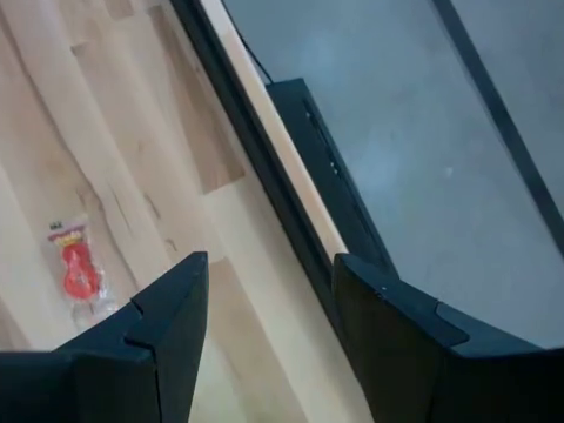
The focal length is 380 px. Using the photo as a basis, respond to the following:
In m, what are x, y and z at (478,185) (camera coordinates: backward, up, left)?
(-1.399, 0.092, -0.682)

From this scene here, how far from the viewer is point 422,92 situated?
54.65 inches

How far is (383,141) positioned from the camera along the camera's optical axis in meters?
1.322

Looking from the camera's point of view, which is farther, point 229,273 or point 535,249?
point 535,249

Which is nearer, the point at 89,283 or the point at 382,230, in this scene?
the point at 89,283

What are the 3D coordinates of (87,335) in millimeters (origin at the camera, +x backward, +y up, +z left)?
(-59, -20, 32)

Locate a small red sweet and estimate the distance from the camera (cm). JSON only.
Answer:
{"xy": [79, 269], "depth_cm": 28.7}

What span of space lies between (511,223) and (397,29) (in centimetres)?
79.3

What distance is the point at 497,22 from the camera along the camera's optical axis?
4.964ft

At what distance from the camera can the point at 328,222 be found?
1.100 ft

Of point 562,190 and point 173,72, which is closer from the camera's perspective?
point 173,72

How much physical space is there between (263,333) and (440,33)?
1.473m

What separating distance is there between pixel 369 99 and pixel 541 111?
2.270 ft

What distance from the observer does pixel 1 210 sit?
0.278 m

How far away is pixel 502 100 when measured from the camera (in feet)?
4.833

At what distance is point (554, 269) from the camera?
1438 mm

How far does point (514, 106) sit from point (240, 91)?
148.6cm

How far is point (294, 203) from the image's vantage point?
1.064 ft
